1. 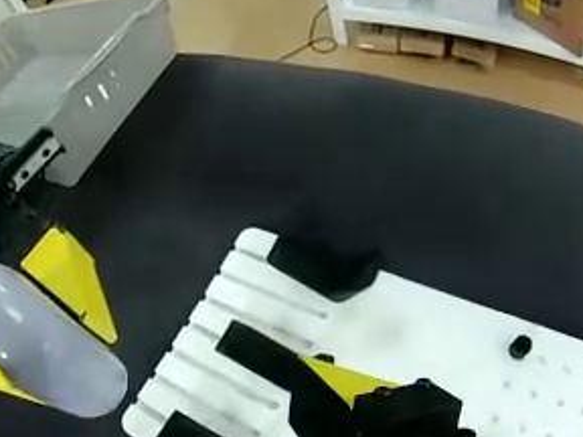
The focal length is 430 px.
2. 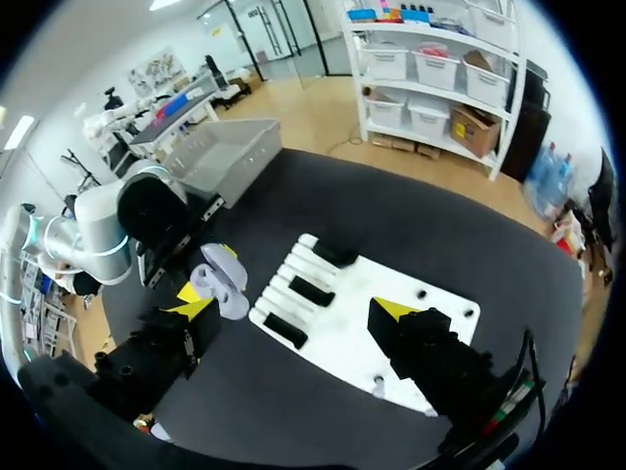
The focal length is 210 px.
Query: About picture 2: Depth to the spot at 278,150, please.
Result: 48.0 centimeters
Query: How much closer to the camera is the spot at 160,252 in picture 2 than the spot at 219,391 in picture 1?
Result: 4.1 centimeters
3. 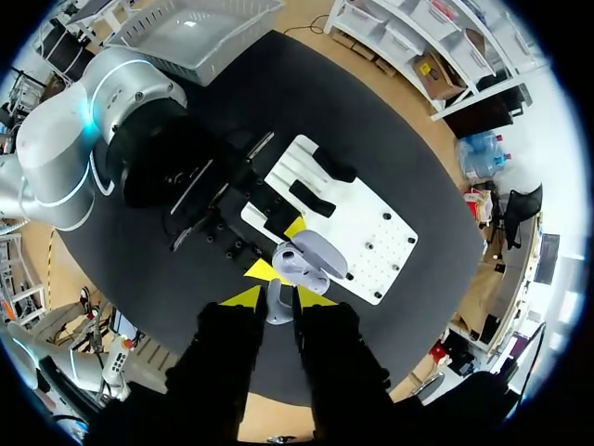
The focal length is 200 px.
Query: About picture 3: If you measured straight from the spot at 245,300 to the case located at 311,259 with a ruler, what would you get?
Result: 6.6 centimeters
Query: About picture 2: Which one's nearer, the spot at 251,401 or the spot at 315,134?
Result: the spot at 251,401
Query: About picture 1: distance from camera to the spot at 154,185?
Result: 34.4 centimeters
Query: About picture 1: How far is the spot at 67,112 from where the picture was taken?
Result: 32.6 centimeters
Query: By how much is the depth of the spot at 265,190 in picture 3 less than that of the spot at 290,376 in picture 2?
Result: 7.3 centimeters
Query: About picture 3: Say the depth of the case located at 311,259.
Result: 14.0 centimeters
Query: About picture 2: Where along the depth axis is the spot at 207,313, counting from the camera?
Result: 8.9 centimeters
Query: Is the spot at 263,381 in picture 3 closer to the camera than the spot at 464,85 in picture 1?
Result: yes
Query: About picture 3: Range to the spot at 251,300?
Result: 8.6 centimeters
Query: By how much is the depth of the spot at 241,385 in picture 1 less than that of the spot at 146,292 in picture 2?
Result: 12.1 centimeters
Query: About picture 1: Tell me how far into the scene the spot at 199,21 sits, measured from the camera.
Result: 202.7 centimeters
